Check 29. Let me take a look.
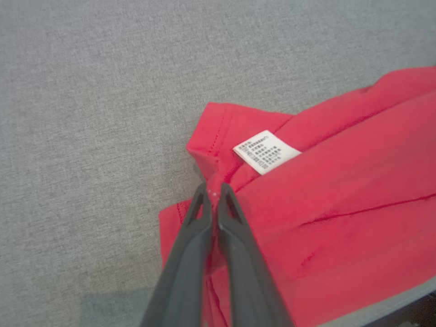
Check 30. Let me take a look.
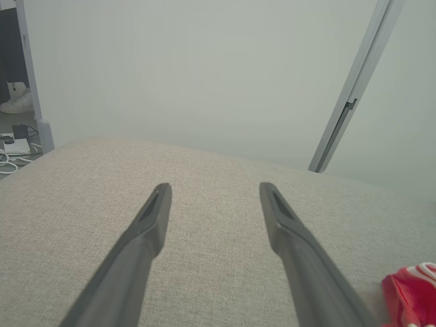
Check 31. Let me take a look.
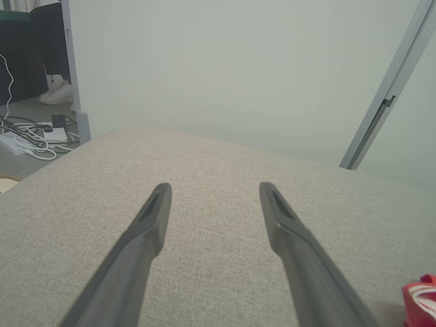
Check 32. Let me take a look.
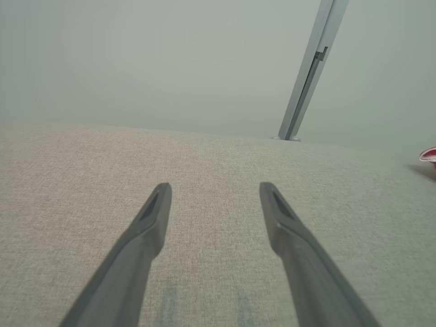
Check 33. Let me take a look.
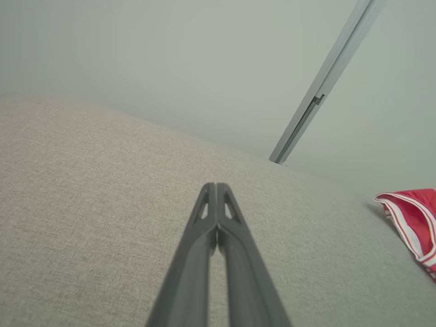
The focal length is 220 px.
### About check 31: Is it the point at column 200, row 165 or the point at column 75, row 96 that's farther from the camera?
the point at column 75, row 96

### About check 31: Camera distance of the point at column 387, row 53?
582 mm

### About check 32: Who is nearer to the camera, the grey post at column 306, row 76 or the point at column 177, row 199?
the point at column 177, row 199

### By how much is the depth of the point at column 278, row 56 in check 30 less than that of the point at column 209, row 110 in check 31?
122 mm

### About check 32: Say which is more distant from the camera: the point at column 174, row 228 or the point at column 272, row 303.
the point at column 174, row 228

